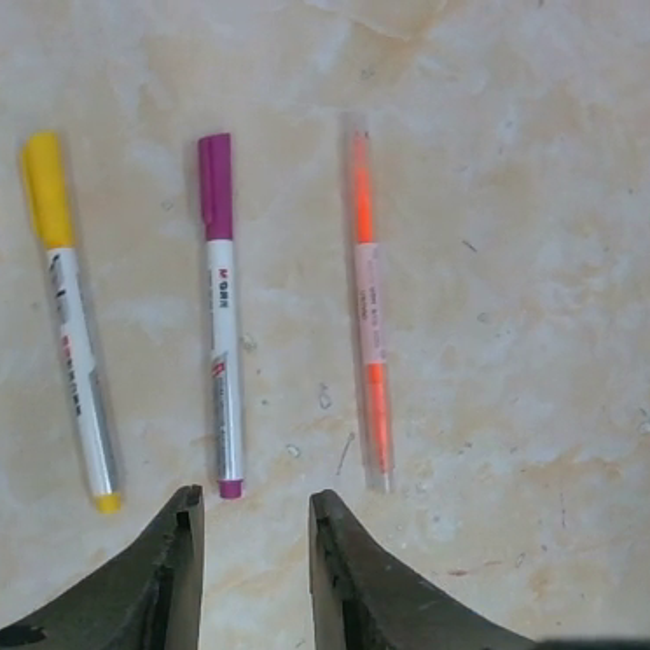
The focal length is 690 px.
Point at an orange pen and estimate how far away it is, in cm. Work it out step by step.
Pixel: (369, 278)
Edge pixels: (356, 117), (383, 490)
Size in pixels = sqrt((383 - 356)^2 + (490 - 117)^2) = 374 px
Actual size: about 15.3 cm
Depth = focal length * actual size / size in pixels = 690 * 15.3 / 374 = 28.2 cm
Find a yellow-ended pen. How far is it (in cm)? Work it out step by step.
Pixel: (42, 165)
Edge pixels: (36, 135), (103, 510)
Size in pixels = sqrt((103 - 36)^2 + (510 - 135)^2) = 381 px
Actual size: about 13.9 cm
Depth = focal length * actual size / size in pixels = 690 * 13.9 / 381 = 25.2 cm
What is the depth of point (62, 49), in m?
0.25
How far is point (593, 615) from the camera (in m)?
0.31
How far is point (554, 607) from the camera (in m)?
0.31
